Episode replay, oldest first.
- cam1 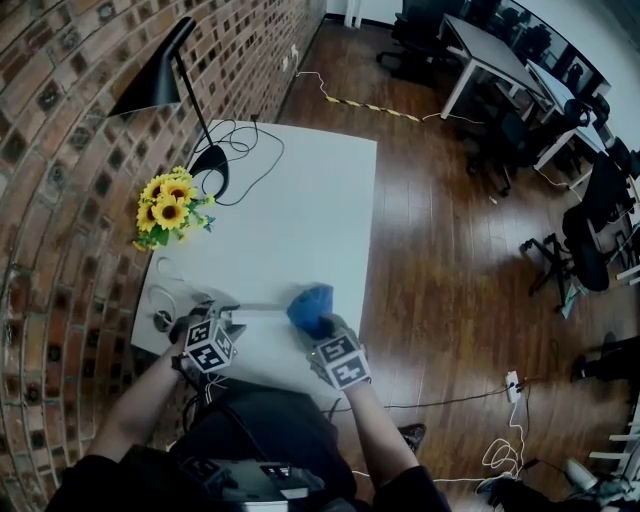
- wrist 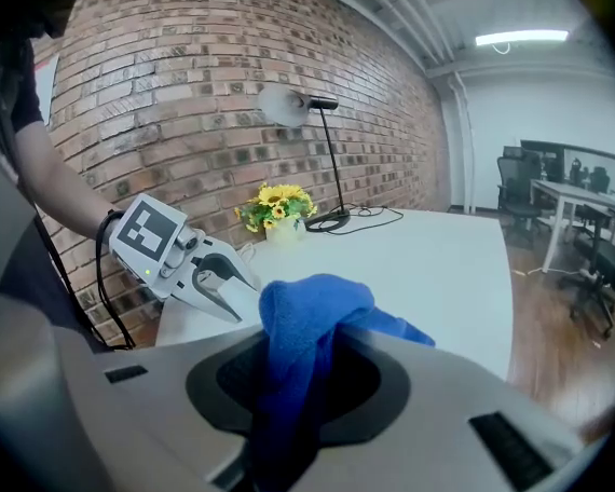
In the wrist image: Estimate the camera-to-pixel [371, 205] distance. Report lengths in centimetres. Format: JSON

{"answer_cm": 90}

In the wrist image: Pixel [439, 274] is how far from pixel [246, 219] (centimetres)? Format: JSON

{"answer_cm": 52}

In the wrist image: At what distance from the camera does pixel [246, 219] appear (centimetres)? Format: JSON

{"answer_cm": 51}

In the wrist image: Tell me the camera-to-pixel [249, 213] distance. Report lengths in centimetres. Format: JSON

{"answer_cm": 49}

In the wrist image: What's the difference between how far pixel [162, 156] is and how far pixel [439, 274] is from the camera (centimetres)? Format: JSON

{"answer_cm": 9}

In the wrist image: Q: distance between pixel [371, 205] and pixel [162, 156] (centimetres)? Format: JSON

{"answer_cm": 97}

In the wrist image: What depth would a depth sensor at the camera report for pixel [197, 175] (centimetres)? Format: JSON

{"answer_cm": 39}

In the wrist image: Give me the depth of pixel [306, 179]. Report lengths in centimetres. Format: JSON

{"answer_cm": 61}

